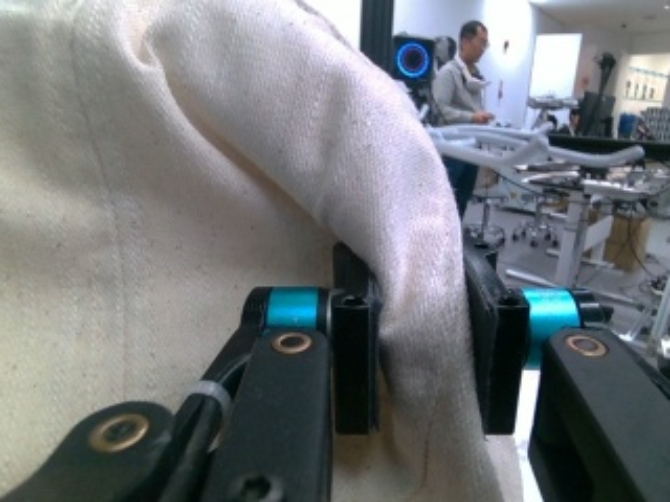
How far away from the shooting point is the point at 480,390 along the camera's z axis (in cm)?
8.3

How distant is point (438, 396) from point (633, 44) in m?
6.698

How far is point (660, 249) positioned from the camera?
122.26 inches

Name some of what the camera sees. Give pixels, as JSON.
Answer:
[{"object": "cap", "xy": [183, 189]}]

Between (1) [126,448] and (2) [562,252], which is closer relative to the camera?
(1) [126,448]

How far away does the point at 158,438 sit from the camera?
5.5 cm

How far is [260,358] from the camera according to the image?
7.0cm

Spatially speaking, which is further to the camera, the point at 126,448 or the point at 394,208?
the point at 394,208

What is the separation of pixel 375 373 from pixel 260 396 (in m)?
0.031

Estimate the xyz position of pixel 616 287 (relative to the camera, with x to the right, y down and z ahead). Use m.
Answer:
(1.813, 0.236, 2.793)

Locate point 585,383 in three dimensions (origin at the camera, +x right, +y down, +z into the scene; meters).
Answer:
(0.035, 0.019, 0.061)

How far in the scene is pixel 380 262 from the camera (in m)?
0.092

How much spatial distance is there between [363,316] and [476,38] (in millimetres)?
3521

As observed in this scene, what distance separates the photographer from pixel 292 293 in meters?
0.090

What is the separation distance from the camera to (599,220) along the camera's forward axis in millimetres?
2931

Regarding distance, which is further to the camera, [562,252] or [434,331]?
[562,252]

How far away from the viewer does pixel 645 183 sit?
188.5cm
